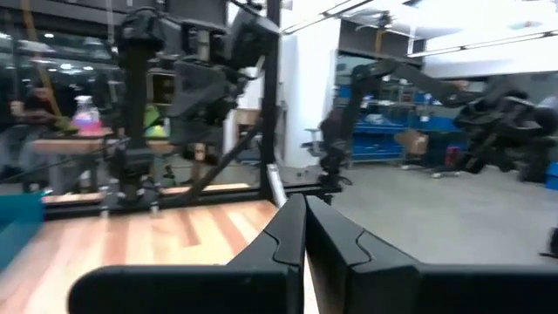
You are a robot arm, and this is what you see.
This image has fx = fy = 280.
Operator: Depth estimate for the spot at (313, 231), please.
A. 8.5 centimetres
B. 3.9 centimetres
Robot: A
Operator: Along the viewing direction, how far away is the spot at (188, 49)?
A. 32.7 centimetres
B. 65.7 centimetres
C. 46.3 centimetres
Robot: A
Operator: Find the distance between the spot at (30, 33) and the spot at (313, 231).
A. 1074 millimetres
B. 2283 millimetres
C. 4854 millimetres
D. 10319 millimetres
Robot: C
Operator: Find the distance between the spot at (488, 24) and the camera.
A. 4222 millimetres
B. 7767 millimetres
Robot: A
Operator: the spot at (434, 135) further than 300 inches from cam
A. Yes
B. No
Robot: B
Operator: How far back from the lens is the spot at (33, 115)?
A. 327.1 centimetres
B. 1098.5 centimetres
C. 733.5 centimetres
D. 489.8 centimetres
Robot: A
